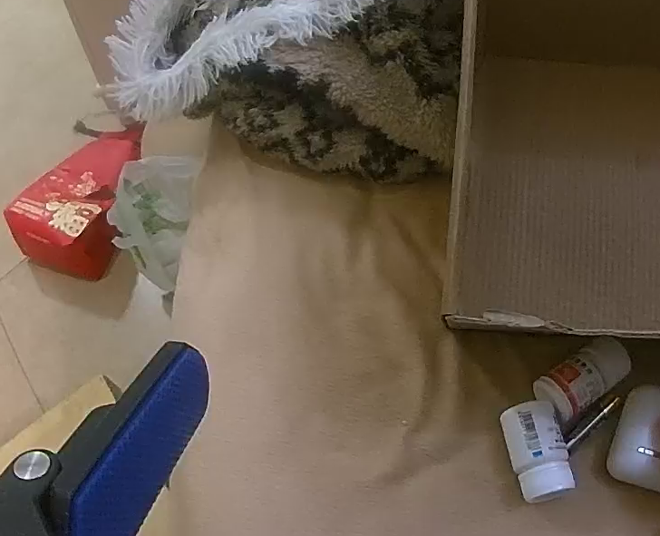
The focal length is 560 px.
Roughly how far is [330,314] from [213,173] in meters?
0.15

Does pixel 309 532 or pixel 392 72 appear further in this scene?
pixel 392 72

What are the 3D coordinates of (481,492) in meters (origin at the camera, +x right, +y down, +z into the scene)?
(0.068, 0.111, 0.248)

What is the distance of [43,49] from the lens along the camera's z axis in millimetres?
1427

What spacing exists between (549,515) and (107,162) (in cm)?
97.5

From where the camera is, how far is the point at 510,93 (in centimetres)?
32.4

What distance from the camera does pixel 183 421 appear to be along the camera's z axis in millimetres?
107

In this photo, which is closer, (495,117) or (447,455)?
(447,455)

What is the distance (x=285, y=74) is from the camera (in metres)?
0.33

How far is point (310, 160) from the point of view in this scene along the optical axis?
0.36 m

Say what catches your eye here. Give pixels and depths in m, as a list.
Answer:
- thin pen-like stick (592, 423): 0.252 m

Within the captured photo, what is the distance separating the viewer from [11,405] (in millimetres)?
831

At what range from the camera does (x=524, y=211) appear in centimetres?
31.1

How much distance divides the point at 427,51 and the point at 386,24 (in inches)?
1.19

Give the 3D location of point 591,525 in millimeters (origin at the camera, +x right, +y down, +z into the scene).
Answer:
(116, 129, 227)

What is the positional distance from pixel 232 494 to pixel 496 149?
0.25 meters

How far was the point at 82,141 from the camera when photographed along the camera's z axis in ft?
3.76

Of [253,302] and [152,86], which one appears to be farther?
[152,86]
